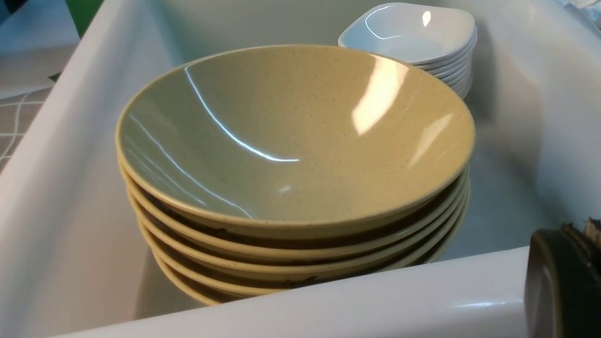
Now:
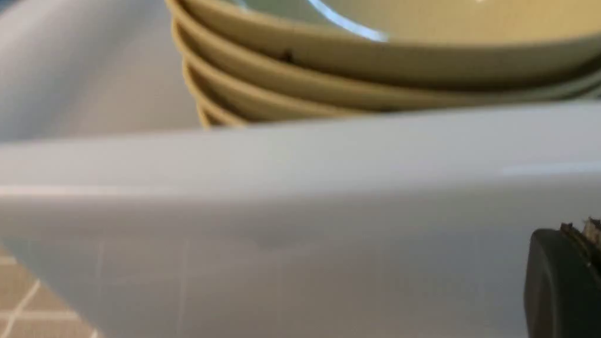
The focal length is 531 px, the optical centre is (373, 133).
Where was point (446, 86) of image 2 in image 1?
[335, 241]
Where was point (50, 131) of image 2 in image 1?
[37, 289]
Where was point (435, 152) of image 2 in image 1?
[323, 317]
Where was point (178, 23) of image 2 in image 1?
[135, 198]
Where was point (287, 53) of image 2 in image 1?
[222, 228]
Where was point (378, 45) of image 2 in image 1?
[285, 225]
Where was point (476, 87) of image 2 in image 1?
[355, 239]
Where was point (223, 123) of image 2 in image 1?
[175, 268]
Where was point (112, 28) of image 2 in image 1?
[71, 184]
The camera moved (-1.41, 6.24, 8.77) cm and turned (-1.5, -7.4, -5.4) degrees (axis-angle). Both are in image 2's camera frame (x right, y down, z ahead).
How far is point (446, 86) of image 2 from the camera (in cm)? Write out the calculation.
In image 1: (335, 241)
Lens distortion: small
Without the rotation = (335, 241) rotated by (1.5, 7.4, 5.4) degrees = (394, 226)
Parallax in y = 226 - 86 = 140 px
Pixels from centre = 226 - 133 = 93 px
Depth = (focal length × move down - pixels from centre × move ahead) / parallax = (531 × 6.24 - 93 × 8.77) / 140 = (3313.44 - 815.61) / 140 = 2497.83 / 140 = 17.8 cm
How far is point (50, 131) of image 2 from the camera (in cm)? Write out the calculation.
In image 1: (37, 289)
Lens distortion: small
Without the rotation = (37, 289) rotated by (1.5, 7.4, 5.4) degrees = (117, 237)
Parallax in y = 237 - 131 = 106 px
Pixels from centre = 237 - 133 = 104 px
Depth = (focal length × move down - pixels from centre × move ahead) / parallax = (531 × 6.24 - 104 × 8.77) / 106 = (3313.44 - 912.08) / 106 = 2401.36 / 106 = 22.7 cm
